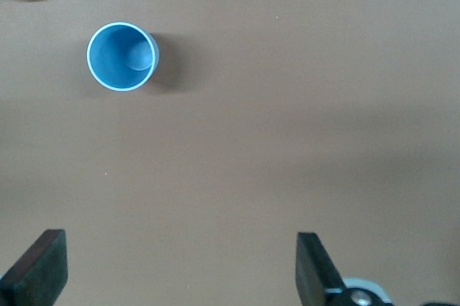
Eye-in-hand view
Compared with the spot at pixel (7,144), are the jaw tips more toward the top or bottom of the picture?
bottom

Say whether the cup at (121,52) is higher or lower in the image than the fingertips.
higher

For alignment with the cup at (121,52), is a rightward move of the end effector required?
no

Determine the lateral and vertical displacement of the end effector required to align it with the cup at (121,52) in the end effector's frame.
left by 10.9 cm; up by 8.1 cm

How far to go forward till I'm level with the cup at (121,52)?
roughly 39.3 cm

